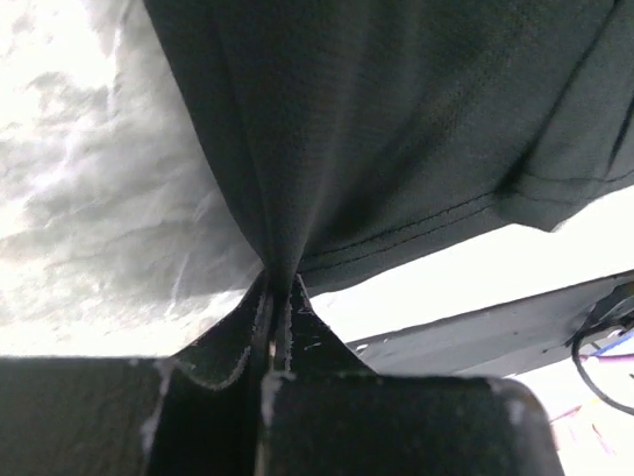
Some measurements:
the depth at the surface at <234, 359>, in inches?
Looks like 3.1 in.

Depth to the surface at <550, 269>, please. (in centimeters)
Roughly 24.3 cm from the viewpoint.

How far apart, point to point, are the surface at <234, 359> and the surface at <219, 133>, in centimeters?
Roughly 4.7 cm in a straight line.

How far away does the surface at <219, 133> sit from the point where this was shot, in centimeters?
That's 9.5 cm.

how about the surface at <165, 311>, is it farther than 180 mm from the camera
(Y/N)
N

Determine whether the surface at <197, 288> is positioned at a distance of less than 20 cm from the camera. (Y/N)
Y

